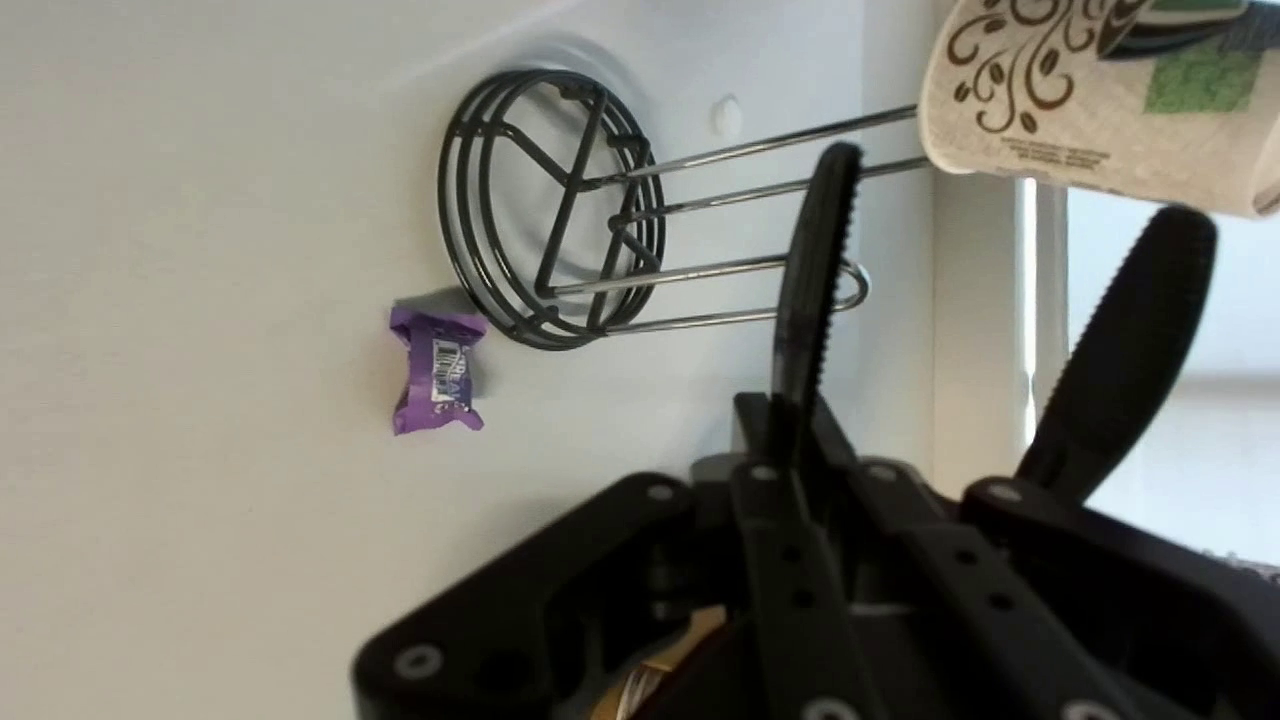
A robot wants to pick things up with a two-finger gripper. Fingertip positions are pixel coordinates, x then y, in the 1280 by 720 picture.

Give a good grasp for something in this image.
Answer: [[376, 368], [478, 372]]

